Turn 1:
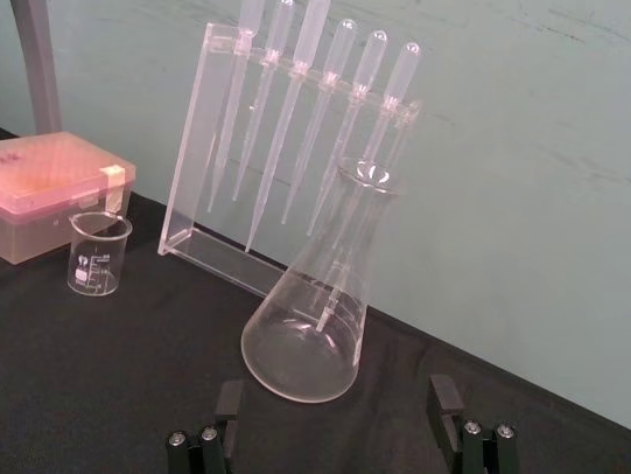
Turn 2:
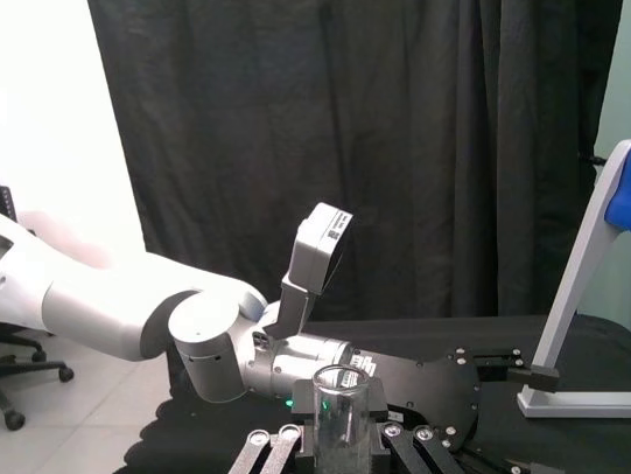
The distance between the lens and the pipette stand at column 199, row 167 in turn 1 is 15.1in.
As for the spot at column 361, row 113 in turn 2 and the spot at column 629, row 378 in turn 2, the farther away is the spot at column 361, row 113 in turn 2.
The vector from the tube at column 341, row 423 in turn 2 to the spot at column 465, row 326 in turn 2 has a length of 23.0in.
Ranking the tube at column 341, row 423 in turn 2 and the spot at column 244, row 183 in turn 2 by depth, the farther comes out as the spot at column 244, row 183 in turn 2.
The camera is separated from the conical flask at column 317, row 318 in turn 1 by 11.8in.
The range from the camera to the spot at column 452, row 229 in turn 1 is 24.9in.
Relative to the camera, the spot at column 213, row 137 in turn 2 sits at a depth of 50.2in.
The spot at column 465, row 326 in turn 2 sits 26.9in from the camera.
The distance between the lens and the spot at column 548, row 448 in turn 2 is 16.9in.
